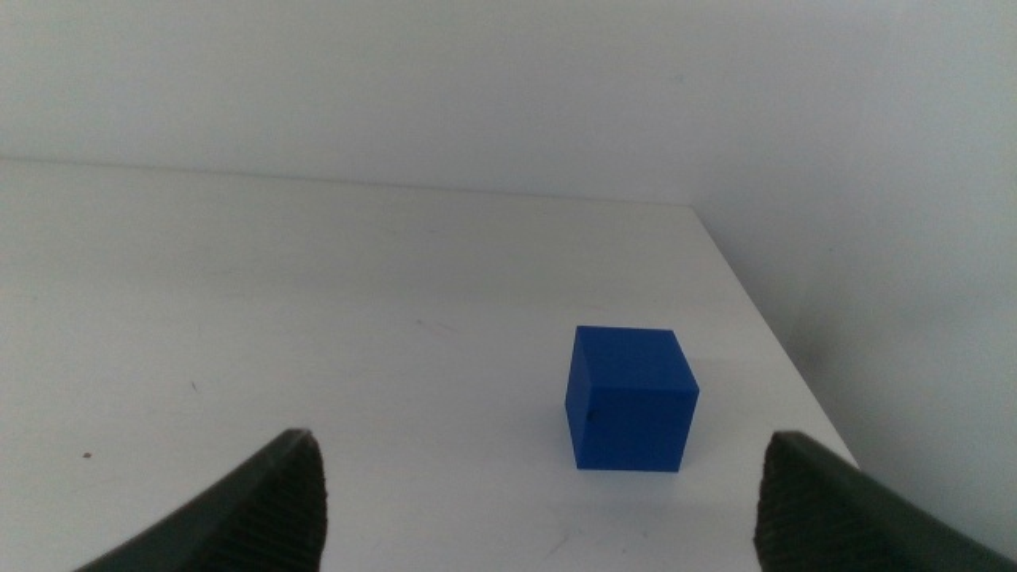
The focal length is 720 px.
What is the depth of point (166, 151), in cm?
61.5
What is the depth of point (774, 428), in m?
0.385
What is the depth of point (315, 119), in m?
0.603
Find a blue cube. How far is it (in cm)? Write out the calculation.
Location: (631, 396)
Edges: (630, 471), (635, 329)
Size in the image = sqrt((635 - 630)^2 + (471 - 329)^2) = 142 px
Actual size: about 6.8 cm
Distance from the camera = focal length * actual size / size in the image = 720 * 6.8 / 142 = 34.5 cm
